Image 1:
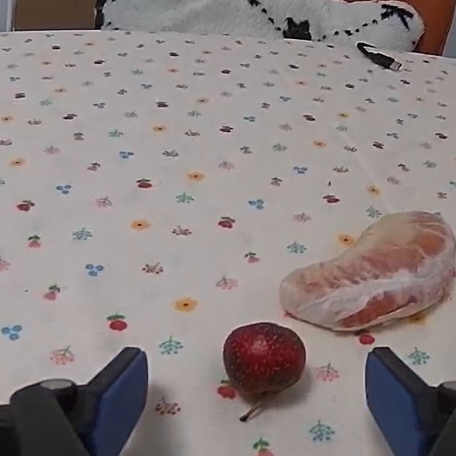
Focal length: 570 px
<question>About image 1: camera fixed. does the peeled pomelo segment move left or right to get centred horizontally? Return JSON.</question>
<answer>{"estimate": "left"}</answer>
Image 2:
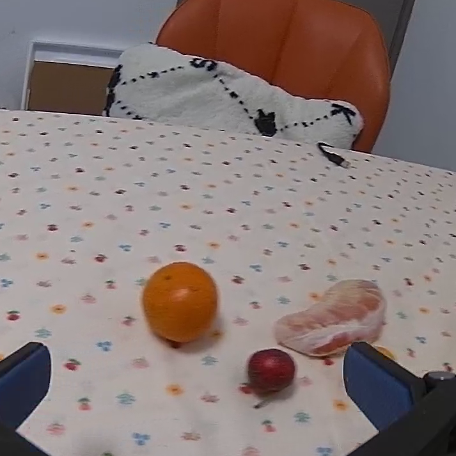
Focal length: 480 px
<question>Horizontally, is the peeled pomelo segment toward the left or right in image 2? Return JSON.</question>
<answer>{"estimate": "right"}</answer>
